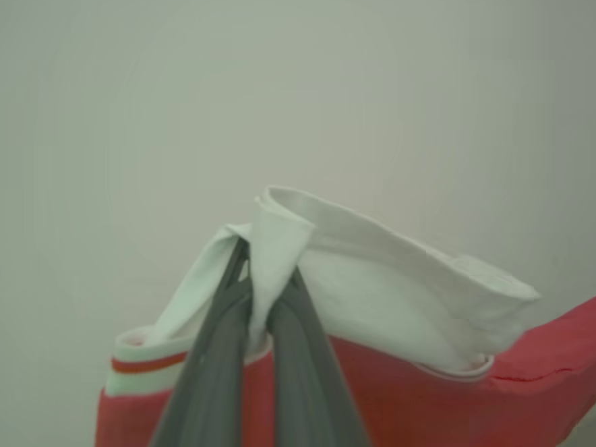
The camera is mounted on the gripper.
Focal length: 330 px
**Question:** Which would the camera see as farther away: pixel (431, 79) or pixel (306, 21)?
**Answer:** pixel (431, 79)

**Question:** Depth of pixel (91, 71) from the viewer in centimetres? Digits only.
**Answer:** 26.3

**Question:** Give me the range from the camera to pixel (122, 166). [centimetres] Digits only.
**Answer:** 27.7

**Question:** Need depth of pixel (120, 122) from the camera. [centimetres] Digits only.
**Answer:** 27.5

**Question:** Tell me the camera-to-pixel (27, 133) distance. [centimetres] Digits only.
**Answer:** 24.2

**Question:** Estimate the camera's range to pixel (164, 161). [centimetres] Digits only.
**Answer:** 29.5

